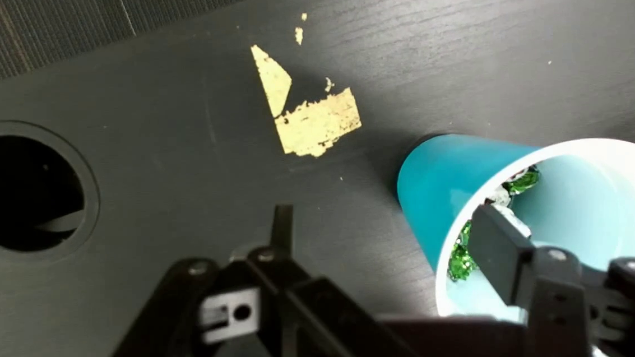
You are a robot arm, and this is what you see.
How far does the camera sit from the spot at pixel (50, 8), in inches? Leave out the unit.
33.1
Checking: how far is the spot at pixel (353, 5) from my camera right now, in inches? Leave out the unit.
9.2
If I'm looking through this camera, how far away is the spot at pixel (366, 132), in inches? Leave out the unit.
10.0
